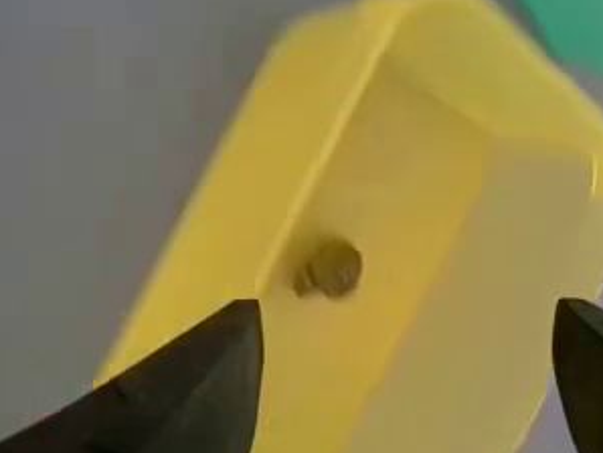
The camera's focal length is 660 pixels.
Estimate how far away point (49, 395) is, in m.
0.199
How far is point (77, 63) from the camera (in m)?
0.178
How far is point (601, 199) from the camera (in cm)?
23.2
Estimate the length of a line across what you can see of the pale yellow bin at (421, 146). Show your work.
Actual span ~ 13.3 cm
Edge pixels: (191, 203), (543, 389)
Apparent span = sqrt((543 - 191)**2 + (389 - 203)**2) = 398 px
